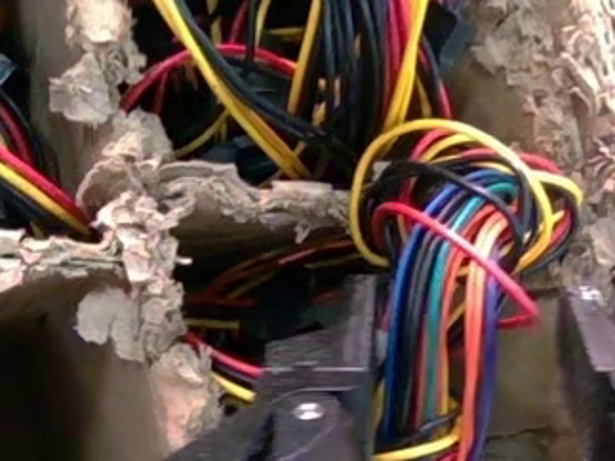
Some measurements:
The photo places pixel [151, 288] at a depth of 6 inches.
From where the picture was taken, pixel [465, 202] is about 6 inches away.
From the lens, pixel [406, 440] is about 6 inches away.
The Euclidean distance from pixel [465, 202] to pixel [406, 440] measures 2 inches.
Pixel [151, 288] and pixel [435, 256] are 2 inches apart.
